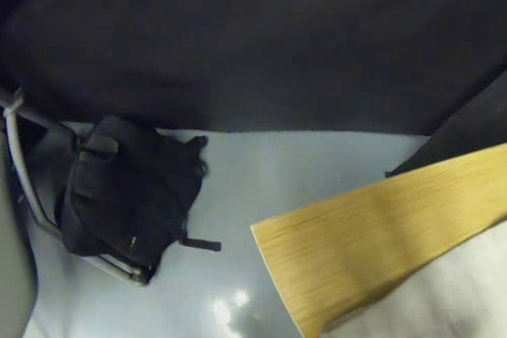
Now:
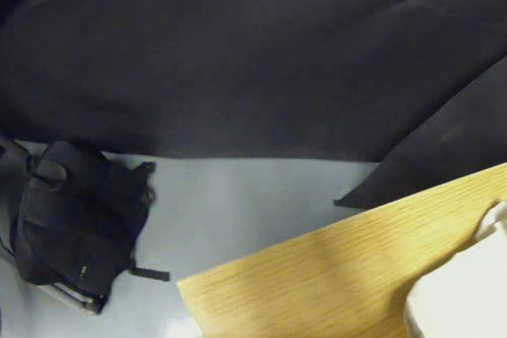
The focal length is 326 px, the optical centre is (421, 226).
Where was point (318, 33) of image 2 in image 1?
[371, 7]
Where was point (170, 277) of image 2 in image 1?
[221, 247]
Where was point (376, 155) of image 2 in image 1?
[427, 128]
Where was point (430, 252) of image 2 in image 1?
[497, 206]
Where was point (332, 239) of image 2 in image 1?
[399, 189]
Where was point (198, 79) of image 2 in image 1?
[251, 54]
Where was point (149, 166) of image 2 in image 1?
[202, 140]
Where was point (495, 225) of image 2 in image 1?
out of view
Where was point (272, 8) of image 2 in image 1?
out of view
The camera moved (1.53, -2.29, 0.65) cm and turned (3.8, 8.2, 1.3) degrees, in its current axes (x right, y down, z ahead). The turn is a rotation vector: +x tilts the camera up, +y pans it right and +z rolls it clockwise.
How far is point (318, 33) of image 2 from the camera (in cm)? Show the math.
Match in image 1: (371, 7)
Lens distortion: too large to triangulate
Depth: about 42.6 cm
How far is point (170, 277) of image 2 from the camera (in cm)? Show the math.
Match in image 1: (221, 247)
Lens distortion: too large to triangulate
Depth: about 72.4 cm
